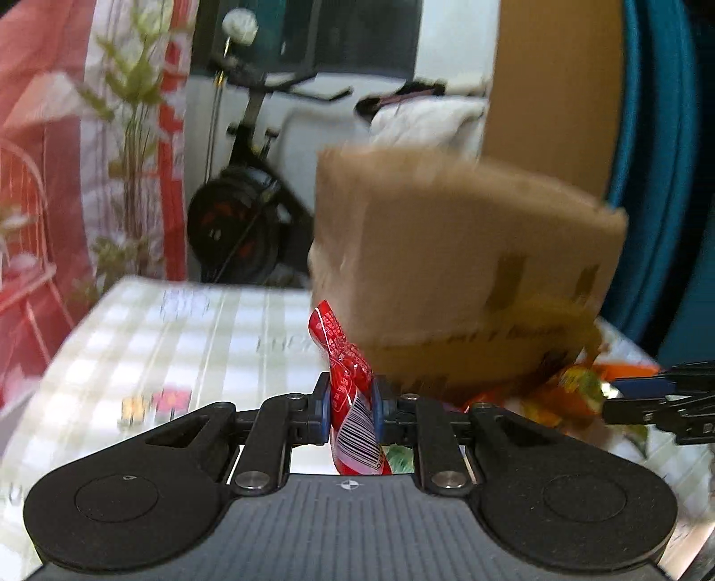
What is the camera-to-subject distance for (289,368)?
14.75 inches

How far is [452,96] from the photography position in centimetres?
82.0

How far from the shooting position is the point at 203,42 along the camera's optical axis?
3.921 ft

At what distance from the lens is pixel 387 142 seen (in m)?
0.868

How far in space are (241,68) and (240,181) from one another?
0.490 metres

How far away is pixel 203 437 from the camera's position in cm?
7.2

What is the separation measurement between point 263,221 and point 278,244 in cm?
11.1

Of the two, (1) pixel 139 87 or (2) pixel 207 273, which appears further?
(2) pixel 207 273

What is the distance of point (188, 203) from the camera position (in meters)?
1.369

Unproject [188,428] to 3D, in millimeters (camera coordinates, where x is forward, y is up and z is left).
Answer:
(79, -35, 49)

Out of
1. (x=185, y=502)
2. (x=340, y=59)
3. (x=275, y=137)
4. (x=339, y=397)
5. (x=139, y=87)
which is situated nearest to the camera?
(x=185, y=502)

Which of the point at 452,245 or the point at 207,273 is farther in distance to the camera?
the point at 207,273

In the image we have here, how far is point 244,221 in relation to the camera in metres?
1.208

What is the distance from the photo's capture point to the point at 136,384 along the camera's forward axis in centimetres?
30.4

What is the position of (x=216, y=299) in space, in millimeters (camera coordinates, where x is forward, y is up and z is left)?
(475, 5, 229)

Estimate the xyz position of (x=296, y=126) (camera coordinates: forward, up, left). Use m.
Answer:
(1.309, 0.789, 0.303)

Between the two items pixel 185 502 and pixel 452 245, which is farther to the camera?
pixel 452 245

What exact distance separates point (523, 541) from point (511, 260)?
9.83 inches

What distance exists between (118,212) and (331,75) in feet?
3.448

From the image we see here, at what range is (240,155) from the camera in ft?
3.732

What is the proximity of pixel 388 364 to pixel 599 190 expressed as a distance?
66.8cm

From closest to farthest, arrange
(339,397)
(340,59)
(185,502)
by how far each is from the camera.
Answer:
(185,502) < (339,397) < (340,59)

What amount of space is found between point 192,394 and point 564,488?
35.3 centimetres
